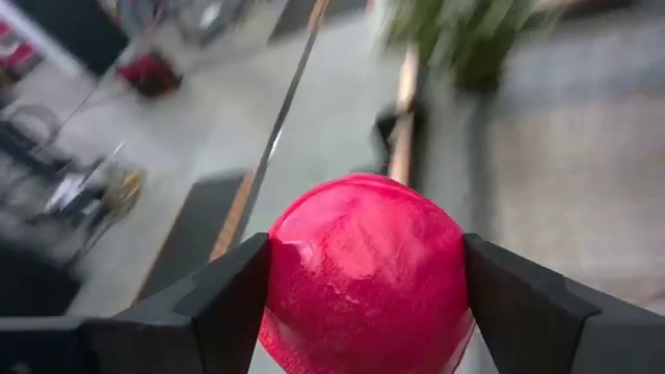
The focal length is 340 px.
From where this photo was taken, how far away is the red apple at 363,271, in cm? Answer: 9.0 centimeters
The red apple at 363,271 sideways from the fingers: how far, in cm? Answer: Left 0.3 centimeters
